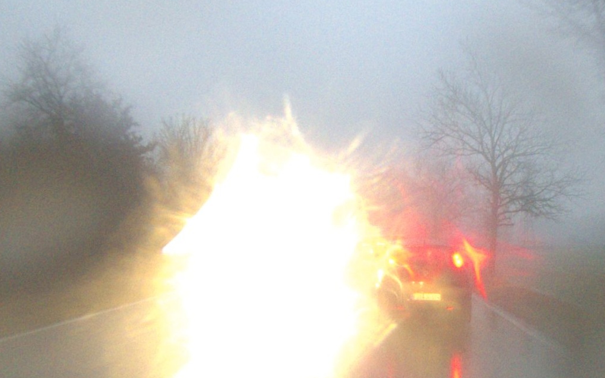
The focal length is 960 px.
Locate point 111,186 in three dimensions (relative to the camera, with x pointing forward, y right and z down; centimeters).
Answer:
(3804, -731, -9)

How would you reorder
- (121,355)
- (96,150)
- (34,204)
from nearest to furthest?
(121,355) < (34,204) < (96,150)

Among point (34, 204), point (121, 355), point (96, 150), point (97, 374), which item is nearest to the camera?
point (97, 374)

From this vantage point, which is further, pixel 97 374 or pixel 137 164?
pixel 137 164

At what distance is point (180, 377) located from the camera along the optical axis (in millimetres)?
10431

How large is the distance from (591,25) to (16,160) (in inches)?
759

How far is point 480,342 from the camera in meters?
15.4

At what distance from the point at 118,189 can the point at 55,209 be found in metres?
10.4

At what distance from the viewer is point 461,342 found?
15.6m

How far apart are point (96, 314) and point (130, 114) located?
2387 centimetres

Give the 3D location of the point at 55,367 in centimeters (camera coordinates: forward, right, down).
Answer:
(1103, -274, 192)

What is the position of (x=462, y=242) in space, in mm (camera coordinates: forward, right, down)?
(15742, 2651, 853)

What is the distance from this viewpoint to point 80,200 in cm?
3196

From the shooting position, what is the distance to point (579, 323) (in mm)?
16242

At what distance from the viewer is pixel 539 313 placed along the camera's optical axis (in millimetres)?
18063

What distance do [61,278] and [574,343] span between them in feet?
58.0

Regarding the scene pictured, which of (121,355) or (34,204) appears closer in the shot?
(121,355)

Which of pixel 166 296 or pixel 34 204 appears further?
pixel 34 204

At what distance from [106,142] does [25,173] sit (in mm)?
8803

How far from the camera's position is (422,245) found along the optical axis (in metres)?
16.0

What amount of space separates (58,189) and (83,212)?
124 centimetres

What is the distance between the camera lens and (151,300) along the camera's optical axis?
22.1 metres

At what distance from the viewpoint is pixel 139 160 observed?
133 feet
